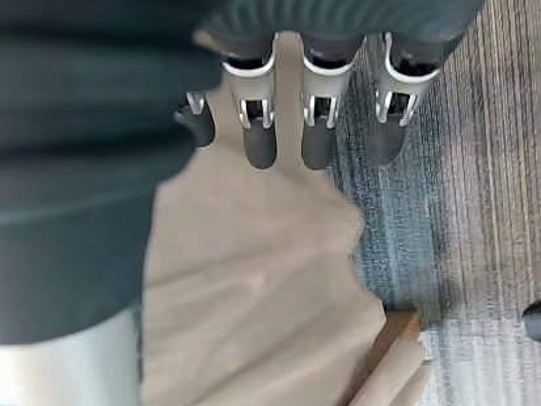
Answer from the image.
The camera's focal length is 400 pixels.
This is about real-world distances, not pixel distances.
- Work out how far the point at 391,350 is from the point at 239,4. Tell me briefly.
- Just about 0.445 m.
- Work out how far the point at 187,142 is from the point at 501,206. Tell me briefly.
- Just about 0.590 m.
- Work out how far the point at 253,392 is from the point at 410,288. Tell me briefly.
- Just about 0.430 m.
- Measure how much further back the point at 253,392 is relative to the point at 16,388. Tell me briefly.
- Looks like 0.205 m.
